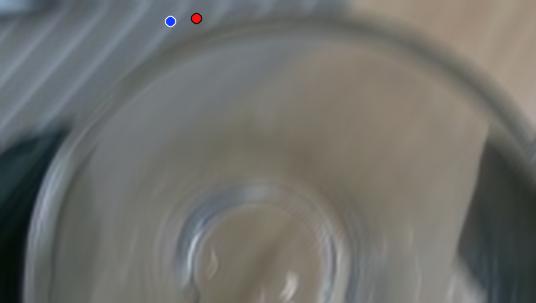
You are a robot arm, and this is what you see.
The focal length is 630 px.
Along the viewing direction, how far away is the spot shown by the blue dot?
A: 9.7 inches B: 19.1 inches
A: 9.7 inches
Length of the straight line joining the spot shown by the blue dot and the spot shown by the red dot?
0.4 inches
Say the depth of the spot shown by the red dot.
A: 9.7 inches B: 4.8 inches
A: 9.7 inches
